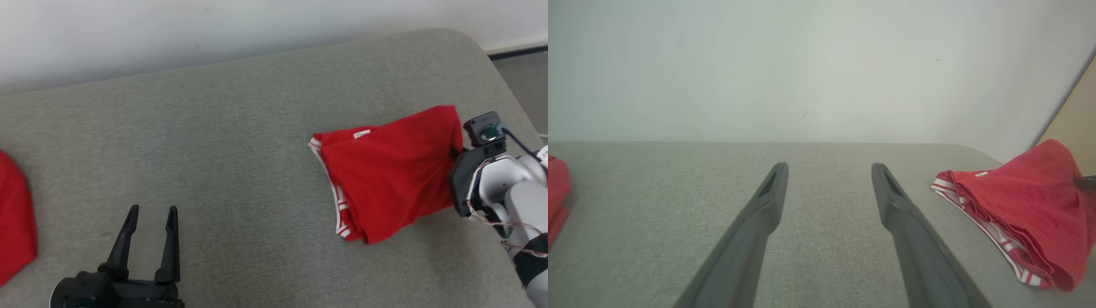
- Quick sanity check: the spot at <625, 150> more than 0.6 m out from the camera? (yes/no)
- no
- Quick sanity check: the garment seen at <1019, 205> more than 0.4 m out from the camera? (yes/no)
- no
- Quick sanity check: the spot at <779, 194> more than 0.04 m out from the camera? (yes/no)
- yes
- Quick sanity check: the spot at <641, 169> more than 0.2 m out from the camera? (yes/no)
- yes
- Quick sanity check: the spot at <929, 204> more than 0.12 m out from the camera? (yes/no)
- yes
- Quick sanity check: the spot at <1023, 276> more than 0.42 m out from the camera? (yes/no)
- no
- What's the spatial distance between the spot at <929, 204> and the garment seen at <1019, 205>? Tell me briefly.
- The Euclidean distance from the spot at <929, 204> to the garment seen at <1019, 205> measures 0.116 m.
